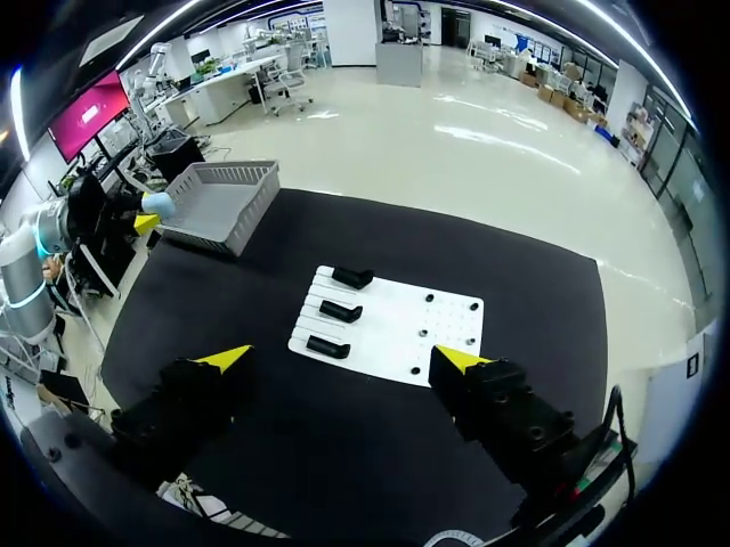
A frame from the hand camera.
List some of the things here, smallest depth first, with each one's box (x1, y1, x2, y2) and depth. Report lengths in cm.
1. black L-shaped handle: [307, 335, 351, 359]; 33.1 cm
2. white perforated board: [289, 266, 484, 387]; 35.4 cm
3. black L-shaped handle: [319, 300, 363, 324]; 35.9 cm
4. black L-shaped handle: [332, 267, 374, 291]; 37.9 cm
5. gray plastic basket: [157, 161, 279, 256]; 55.9 cm
6. white office chair: [263, 42, 306, 116]; 232.9 cm
7. white desk: [189, 55, 282, 125]; 259.4 cm

